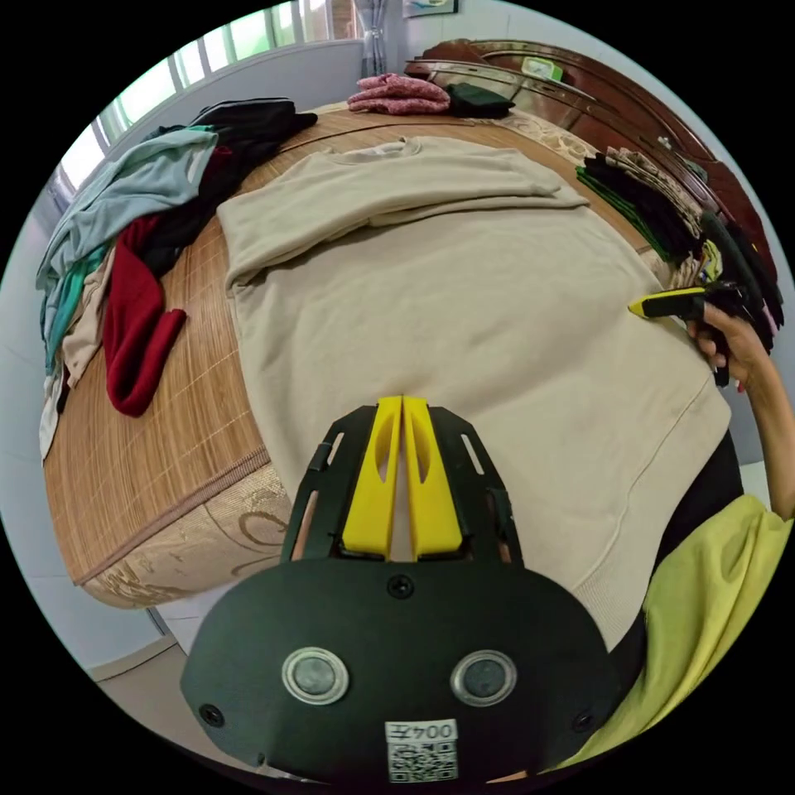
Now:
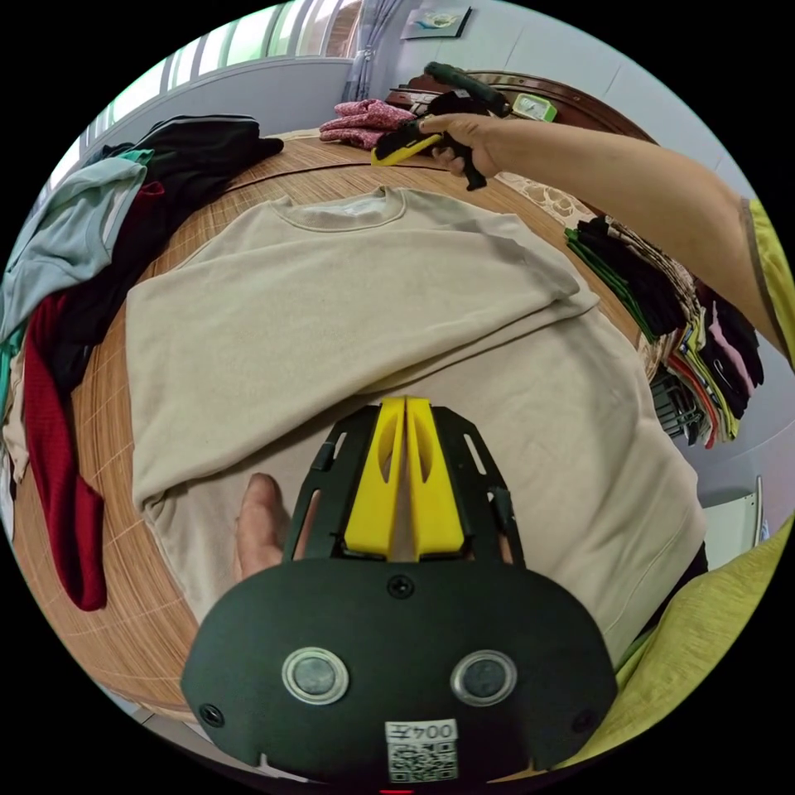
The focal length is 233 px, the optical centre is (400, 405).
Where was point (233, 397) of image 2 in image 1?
[306, 225]
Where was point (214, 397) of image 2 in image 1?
[294, 227]
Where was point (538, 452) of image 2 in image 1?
[516, 262]
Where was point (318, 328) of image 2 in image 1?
[359, 197]
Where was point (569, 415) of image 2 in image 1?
[548, 253]
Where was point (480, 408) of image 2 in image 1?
[467, 235]
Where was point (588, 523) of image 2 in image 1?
[577, 327]
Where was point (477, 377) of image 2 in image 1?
[465, 222]
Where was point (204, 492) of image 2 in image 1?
[277, 277]
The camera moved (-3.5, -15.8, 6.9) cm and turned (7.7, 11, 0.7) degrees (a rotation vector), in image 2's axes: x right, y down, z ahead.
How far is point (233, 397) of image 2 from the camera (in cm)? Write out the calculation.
Same point in image 1: (306, 225)
Lens distortion: too large to triangulate
Estimated depth ≈ 12.4 cm
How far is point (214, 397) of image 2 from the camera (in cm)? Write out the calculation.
Same point in image 1: (294, 227)
Lens distortion: too large to triangulate
Estimated depth ≈ 12.1 cm
